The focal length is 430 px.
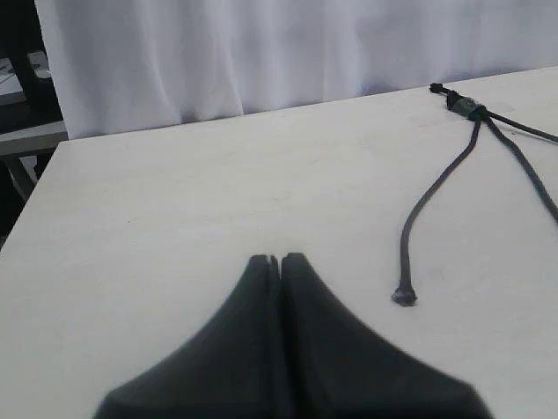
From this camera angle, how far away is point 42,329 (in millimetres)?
354

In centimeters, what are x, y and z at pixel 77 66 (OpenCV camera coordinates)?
(-27.0, -19.2, 57.8)

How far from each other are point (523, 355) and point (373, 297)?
0.11m

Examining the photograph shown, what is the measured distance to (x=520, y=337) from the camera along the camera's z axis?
31.4 cm

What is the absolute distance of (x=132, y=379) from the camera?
30.8 cm

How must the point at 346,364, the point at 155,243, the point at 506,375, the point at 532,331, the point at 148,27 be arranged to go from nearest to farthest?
the point at 346,364
the point at 506,375
the point at 532,331
the point at 155,243
the point at 148,27

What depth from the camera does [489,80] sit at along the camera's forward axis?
26.98 inches

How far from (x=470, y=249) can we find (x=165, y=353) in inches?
10.63

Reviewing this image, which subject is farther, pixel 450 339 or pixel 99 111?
pixel 99 111

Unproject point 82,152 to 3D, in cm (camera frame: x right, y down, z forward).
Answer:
(-27.3, -7.9, 60.1)

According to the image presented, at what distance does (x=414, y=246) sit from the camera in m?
0.40

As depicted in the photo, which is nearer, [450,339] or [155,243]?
[450,339]

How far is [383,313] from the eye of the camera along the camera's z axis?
13.38 inches

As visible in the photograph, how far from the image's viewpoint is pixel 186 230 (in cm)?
44.3

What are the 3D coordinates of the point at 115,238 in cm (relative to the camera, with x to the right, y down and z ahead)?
(-16.5, 3.0, 44.1)

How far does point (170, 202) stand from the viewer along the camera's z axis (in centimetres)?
48.6

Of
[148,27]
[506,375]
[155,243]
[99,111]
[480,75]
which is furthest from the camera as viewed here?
[480,75]

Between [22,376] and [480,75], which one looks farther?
[480,75]

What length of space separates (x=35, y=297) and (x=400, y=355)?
39.4 cm

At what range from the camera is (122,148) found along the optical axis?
604 millimetres

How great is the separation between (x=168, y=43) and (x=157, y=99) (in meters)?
0.08

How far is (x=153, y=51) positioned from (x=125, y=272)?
1.076 ft

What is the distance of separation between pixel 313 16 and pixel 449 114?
233mm
